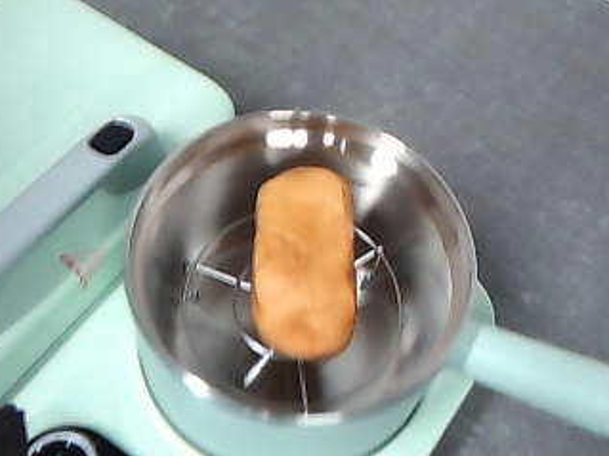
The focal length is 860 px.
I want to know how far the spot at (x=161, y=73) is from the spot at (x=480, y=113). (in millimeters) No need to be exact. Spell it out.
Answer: Two hundred forty-three millimetres
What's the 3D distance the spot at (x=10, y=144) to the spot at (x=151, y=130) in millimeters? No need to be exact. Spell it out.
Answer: Eighty millimetres
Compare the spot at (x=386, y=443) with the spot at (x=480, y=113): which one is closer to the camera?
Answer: The spot at (x=386, y=443)
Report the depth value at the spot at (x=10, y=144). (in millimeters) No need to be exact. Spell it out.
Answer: Four hundred fifty-four millimetres
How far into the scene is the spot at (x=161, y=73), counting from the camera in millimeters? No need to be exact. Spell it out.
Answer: Four hundred eighty-eight millimetres
